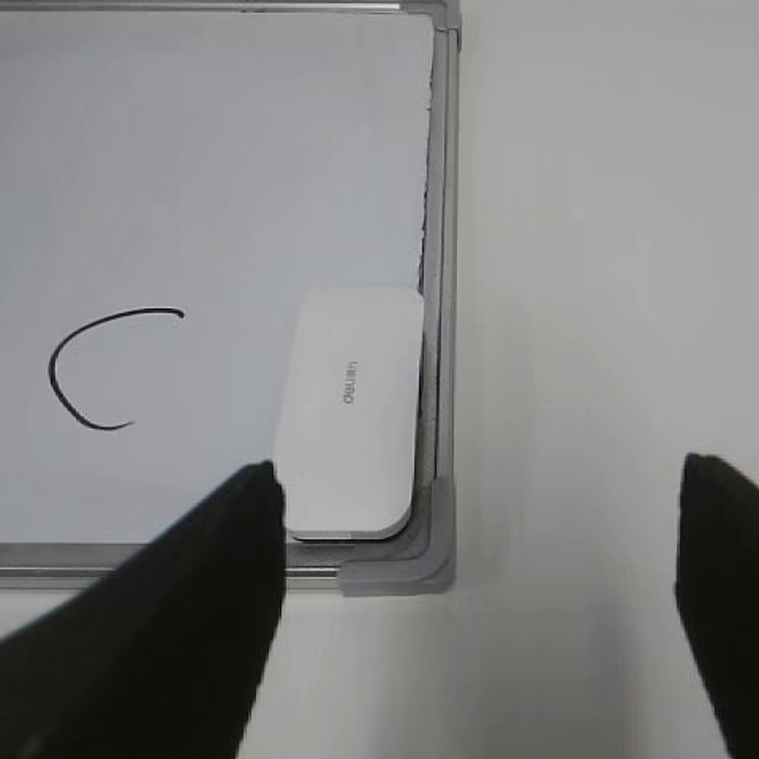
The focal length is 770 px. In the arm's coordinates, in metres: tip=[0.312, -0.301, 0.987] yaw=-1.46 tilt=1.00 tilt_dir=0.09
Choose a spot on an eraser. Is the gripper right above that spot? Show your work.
Eraser: pixel (354, 415)
Going straight down, the gripper lands at: (451, 722)
Offset right in the picture ≈ -0.044 m
Offset up in the picture ≈ 0.118 m
Picture right, in the arm's axes = (cos(yaw), sin(yaw)) = (cos(-1.46), sin(-1.46)) = (0.111, -0.994)
Picture up, in the arm's axes = (-sin(yaw), cos(yaw)) = (0.994, 0.111)
Move = offset right * picture right + offset up * picture up = -0.044 * (0.111, -0.994) + 0.118 * (0.994, 0.111) = (0.112, 0.057) m
Target = tip + move = (0.312, -0.301) + (0.112, 0.057) = (0.424, -0.244) m
Distance to move = sqrt(0.112^2 + 0.057^2) = 0.126 m
Lined up (within 0.02 m)? 0.126 >= 0.02, so no
